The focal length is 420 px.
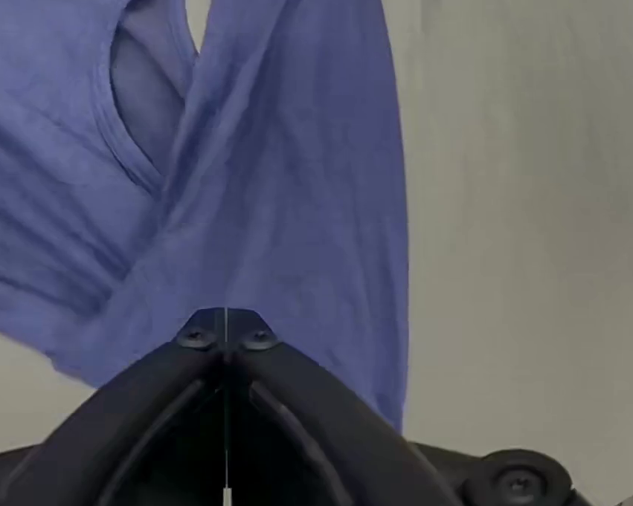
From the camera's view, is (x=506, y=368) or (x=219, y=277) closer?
(x=219, y=277)

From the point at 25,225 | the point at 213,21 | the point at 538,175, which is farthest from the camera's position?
the point at 538,175

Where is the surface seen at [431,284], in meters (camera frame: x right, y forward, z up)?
(0.064, 0.236, -0.020)

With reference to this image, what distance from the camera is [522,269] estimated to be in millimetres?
256

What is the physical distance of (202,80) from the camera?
212mm

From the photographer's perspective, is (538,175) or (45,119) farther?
(538,175)

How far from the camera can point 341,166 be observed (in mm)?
229

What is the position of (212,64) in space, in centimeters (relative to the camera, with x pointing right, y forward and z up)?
(-5.7, 21.5, 10.5)

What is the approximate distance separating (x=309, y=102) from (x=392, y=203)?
74 millimetres

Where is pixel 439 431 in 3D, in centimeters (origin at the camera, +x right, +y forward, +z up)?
(7.1, 22.7, -10.2)

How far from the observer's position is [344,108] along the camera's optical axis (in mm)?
236

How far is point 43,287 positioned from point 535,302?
11.08 inches

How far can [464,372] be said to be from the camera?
9.26 inches

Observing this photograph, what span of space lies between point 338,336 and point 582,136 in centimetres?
24.8

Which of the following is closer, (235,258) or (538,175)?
(235,258)

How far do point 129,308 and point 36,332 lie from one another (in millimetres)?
51

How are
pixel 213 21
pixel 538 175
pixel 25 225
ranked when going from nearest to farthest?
pixel 25 225 < pixel 213 21 < pixel 538 175

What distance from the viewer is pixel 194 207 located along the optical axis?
0.201 meters

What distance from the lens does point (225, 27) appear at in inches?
8.72

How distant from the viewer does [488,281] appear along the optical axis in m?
0.248

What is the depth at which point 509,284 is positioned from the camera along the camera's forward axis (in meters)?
0.252

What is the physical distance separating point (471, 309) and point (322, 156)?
0.408ft

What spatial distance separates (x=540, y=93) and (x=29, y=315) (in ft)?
1.201
